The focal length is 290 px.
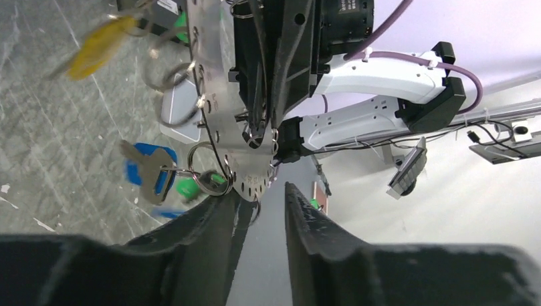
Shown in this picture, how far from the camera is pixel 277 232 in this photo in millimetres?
730

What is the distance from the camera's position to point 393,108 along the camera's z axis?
48.7 centimetres

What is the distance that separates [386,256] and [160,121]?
0.46 metres

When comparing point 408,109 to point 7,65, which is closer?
point 7,65

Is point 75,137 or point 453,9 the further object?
point 453,9

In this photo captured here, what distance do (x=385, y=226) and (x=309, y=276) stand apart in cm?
179.6

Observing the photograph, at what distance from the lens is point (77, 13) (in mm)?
362

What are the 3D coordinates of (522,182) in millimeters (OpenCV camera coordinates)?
(1043, 120, 1178)

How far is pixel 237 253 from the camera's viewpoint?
1.852ft

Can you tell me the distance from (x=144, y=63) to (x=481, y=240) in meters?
1.70

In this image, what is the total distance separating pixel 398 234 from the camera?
5.525ft

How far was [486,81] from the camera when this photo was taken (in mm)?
767

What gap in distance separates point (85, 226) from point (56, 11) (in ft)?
0.84

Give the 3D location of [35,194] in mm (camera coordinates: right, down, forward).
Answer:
(-237, 42, 289)

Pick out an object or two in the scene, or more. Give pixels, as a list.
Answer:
- yellow tag (99, 40)
- blue tag (132, 172)

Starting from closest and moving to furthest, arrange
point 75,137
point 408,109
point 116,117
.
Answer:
point 75,137 → point 116,117 → point 408,109

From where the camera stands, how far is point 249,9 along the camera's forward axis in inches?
7.96

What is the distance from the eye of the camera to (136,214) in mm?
387
